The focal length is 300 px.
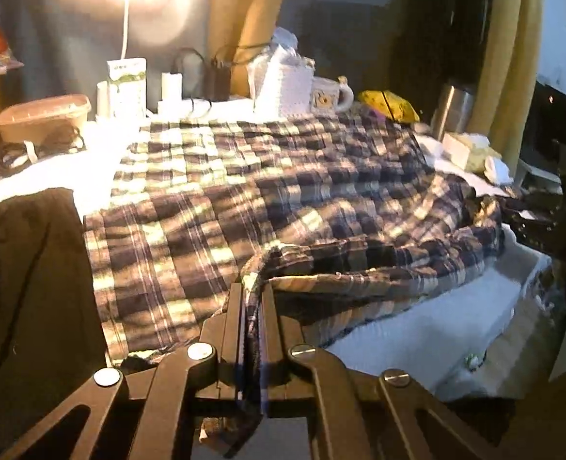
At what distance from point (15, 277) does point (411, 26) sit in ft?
4.49

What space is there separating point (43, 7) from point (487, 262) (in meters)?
0.72

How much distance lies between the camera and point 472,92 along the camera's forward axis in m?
0.51

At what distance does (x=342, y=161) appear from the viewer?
382 millimetres

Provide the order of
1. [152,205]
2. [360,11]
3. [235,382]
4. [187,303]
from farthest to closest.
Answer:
[360,11], [152,205], [187,303], [235,382]

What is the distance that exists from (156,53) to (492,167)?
2.240ft

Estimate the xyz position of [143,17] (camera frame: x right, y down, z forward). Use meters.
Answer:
(-0.223, -0.355, 0.359)

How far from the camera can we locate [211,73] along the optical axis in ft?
1.61

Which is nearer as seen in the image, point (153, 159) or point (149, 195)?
point (149, 195)

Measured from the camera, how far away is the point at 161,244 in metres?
0.22

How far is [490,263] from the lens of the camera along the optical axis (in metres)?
0.27

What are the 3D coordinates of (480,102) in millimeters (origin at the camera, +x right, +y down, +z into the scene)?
(705, -427, 794)

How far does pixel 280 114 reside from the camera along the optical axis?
544mm

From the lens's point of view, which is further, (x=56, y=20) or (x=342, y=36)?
(x=342, y=36)

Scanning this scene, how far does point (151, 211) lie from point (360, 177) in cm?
24.9

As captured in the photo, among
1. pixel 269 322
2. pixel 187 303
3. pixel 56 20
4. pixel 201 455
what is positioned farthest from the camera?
pixel 56 20

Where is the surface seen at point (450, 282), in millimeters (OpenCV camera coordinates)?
(150, 48, 231)

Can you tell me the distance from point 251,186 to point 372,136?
290 mm

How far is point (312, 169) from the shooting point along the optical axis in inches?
13.20

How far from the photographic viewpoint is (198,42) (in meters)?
0.44

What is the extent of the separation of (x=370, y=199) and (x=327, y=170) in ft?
0.21

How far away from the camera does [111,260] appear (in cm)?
19.5

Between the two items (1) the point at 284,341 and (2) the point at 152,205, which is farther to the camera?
(2) the point at 152,205
